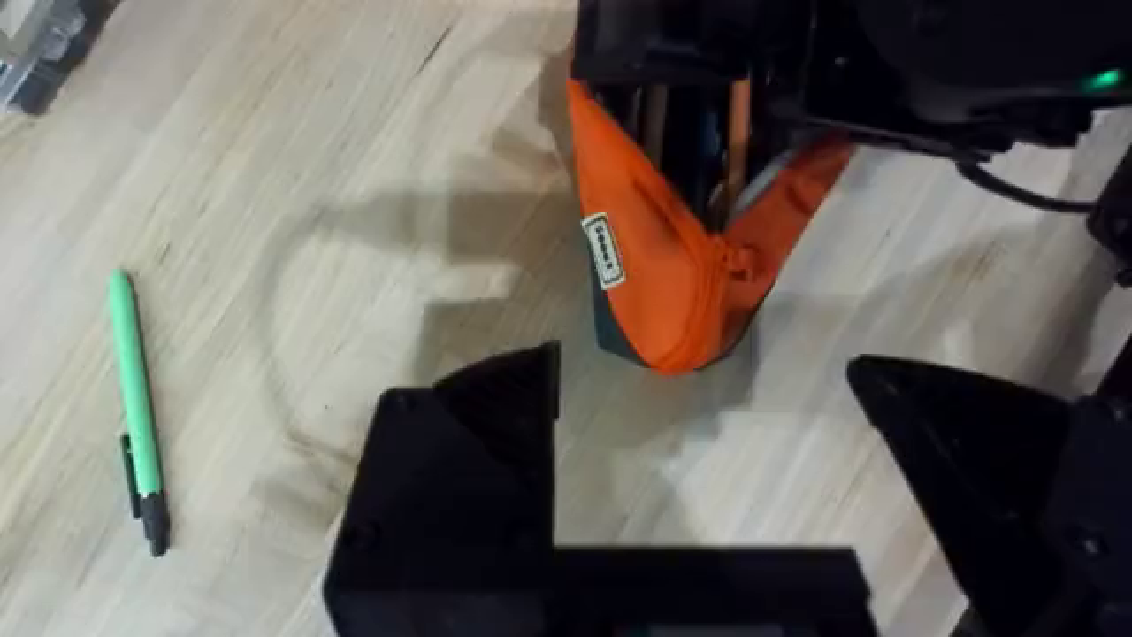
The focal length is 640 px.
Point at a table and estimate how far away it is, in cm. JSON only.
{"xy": [319, 160], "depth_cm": 33.9}
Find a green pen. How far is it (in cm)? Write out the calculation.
Position in the image: (135, 406)
Endpoints: (113, 272), (157, 557)
Size in the image = sqrt((157 - 113)**2 + (557 - 272)**2) = 288 px
Real size ~ 14.6 cm
Depth = focal length * real size / size in the image = 640 * 14.6 / 288 = 32.4 cm
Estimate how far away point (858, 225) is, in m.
0.383
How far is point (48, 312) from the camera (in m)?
0.324
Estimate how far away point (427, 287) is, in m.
0.350
